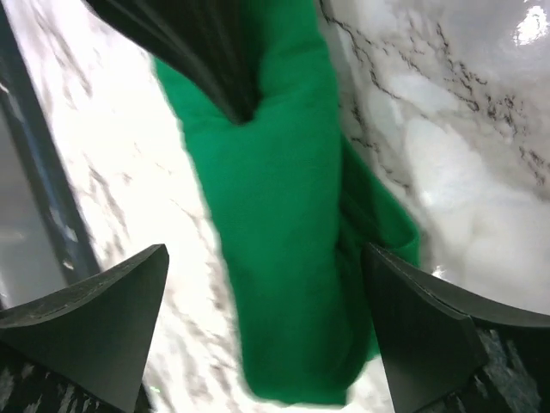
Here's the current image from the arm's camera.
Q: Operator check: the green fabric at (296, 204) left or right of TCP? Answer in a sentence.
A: For alignment with the green fabric, the direction of travel is right.
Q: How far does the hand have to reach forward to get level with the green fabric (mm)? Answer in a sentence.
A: The approach-axis offset between the TCP and the green fabric is 7 millimetres.
